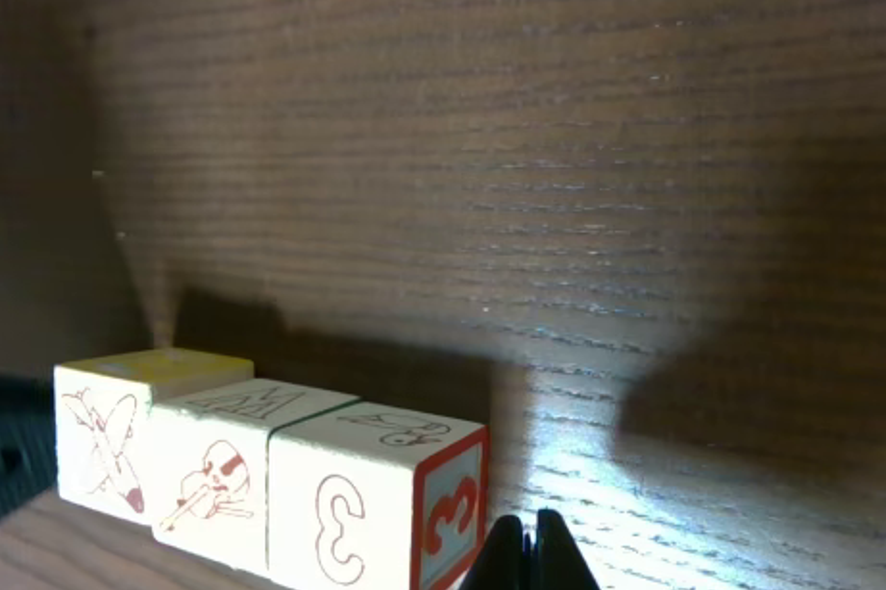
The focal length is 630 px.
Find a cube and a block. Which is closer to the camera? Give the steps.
Cube: pixel (110, 389), depth ≈ 12.4 cm
Block: pixel (375, 464), depth ≈ 10.1 cm
Comparison: 10.1 < 12.4
Answer: block
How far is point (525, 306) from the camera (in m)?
0.12
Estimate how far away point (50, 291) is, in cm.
17.4
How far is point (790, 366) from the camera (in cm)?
10.4
